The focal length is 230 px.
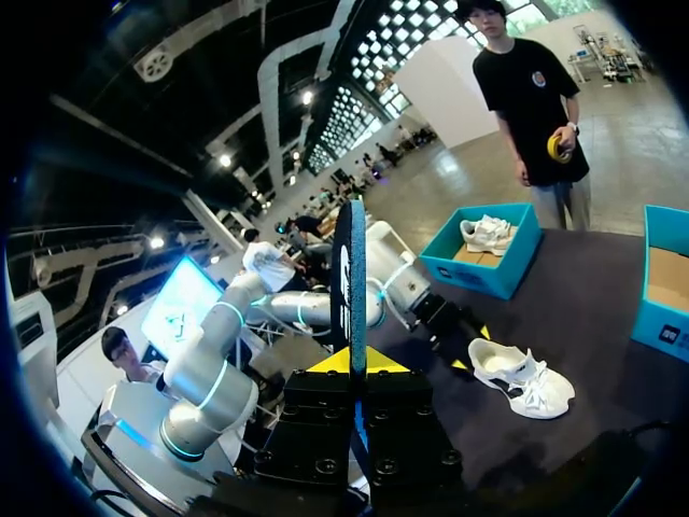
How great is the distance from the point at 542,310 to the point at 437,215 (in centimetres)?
291.9

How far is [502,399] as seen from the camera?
1.233 ft

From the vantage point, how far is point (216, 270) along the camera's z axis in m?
5.149

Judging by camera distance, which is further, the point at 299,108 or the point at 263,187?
the point at 263,187

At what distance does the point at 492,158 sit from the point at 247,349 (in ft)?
16.156

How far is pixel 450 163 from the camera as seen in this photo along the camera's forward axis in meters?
4.497

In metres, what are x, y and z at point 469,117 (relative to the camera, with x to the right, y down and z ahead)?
(2.723, -3.625, 4.245)

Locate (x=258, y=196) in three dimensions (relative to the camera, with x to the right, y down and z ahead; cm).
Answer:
(-350.6, -237.8, 710.0)

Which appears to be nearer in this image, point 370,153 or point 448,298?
point 448,298

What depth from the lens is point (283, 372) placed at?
115.27 inches

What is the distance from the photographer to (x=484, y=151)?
3.682 m

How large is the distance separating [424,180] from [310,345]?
4188 millimetres

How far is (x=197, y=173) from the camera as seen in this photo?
498.6cm

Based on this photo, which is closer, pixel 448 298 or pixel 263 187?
pixel 448 298

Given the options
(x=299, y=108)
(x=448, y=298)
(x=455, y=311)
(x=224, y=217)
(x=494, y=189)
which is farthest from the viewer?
(x=224, y=217)

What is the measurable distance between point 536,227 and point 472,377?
1.724 feet

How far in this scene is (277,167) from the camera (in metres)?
7.061

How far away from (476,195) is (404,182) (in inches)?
128.68

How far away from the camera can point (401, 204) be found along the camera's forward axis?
4.763m

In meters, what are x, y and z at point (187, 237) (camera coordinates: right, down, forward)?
(-5.519, -0.879, 5.724)

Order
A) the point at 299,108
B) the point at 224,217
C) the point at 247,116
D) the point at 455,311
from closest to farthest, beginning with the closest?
the point at 455,311, the point at 247,116, the point at 299,108, the point at 224,217

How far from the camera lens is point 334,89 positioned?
20.272ft

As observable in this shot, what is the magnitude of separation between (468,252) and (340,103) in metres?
8.151
